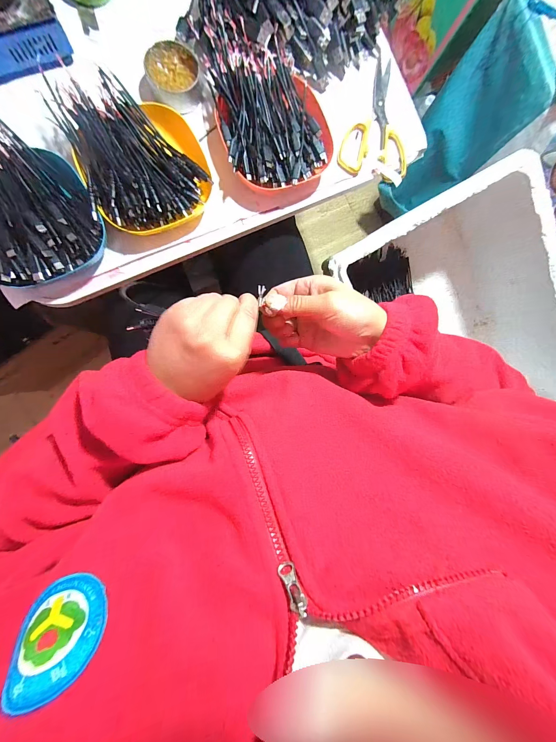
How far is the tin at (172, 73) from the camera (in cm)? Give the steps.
Edge pixels: (174, 41), (174, 109)
True size across the view ≈ 8.6 cm
Apparent size = 109 − 41 = 68 px
Focal length ≈ 270 px
Distance from the camera = focal length × true size / apparent size = 270 × 8.6 / 68 = 34.1 cm
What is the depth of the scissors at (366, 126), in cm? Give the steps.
Edge pixels: (390, 60), (346, 173)
True size across the view ≈ 17.5 cm
Apparent size = √((390 − 346)² + (173 − 60)²) = 121 px
Distance from the camera = focal length × true size / apparent size = 270 × 17.5 / 121 = 39.0 cm
